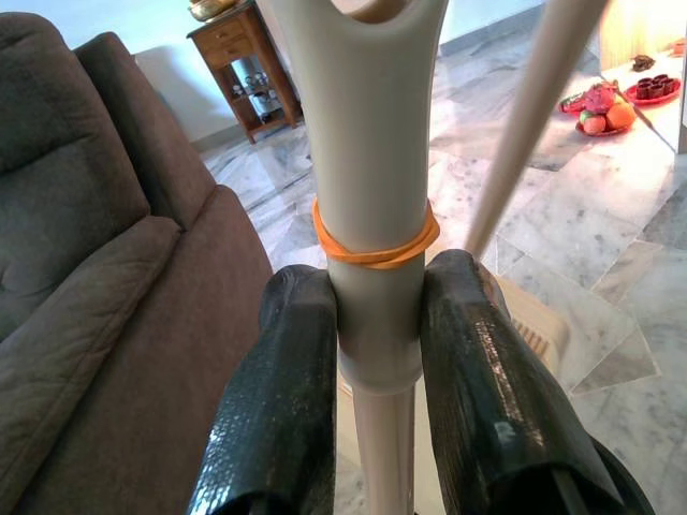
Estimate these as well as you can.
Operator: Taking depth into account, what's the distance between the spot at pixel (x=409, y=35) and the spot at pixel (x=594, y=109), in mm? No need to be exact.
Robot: Best guess: 1635 mm.
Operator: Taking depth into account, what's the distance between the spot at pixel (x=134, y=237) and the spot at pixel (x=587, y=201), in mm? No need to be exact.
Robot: Best guess: 1166 mm.
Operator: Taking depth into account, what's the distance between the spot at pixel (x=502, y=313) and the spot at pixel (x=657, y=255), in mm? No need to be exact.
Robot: Best guess: 1159 mm.
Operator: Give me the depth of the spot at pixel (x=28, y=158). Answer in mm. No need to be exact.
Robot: Depth: 839 mm.
